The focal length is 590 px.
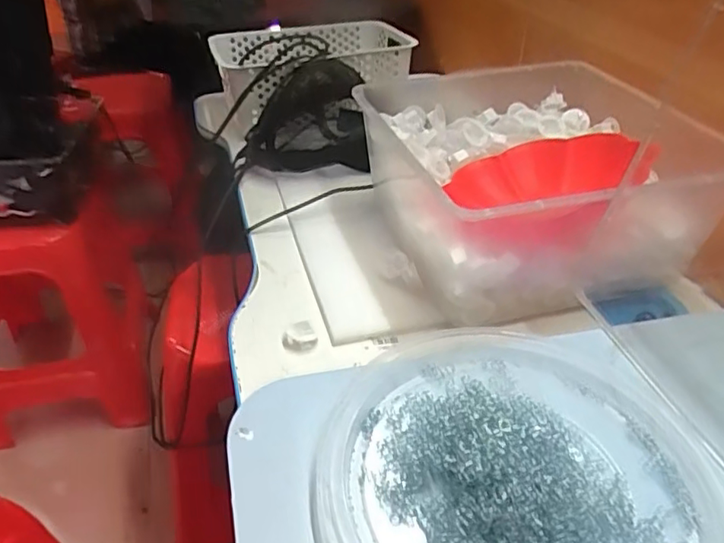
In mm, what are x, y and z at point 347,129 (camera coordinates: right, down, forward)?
(-21, -202, 845)

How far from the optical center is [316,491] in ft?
1.145

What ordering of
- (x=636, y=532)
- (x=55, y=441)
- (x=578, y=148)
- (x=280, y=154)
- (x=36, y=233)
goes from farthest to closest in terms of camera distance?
(x=55, y=441), (x=36, y=233), (x=280, y=154), (x=578, y=148), (x=636, y=532)

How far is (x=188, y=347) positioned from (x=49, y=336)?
98.0cm

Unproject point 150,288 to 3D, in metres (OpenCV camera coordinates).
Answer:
(-0.610, 0.049, 1.674)

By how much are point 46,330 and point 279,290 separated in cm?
125.6

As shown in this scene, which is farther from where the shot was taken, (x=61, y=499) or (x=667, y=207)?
(x=61, y=499)

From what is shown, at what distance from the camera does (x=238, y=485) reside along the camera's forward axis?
14.31 inches

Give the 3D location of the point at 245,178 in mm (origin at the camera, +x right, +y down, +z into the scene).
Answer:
(-164, -131, 823)

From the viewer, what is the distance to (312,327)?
560 millimetres

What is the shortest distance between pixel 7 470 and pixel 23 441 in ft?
0.222

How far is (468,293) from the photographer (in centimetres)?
54.0

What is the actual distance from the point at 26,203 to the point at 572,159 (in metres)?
0.948

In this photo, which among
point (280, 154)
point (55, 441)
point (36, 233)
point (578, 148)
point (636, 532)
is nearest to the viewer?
point (636, 532)

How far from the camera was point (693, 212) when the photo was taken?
0.548 m

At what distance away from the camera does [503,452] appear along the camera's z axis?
333mm

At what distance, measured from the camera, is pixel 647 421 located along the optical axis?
41.1cm

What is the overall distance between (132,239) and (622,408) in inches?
53.85

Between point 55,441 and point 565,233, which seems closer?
point 565,233

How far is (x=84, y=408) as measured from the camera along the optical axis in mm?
1252

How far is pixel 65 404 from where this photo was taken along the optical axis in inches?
48.78

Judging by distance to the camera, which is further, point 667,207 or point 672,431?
point 667,207

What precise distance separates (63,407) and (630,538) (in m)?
1.208
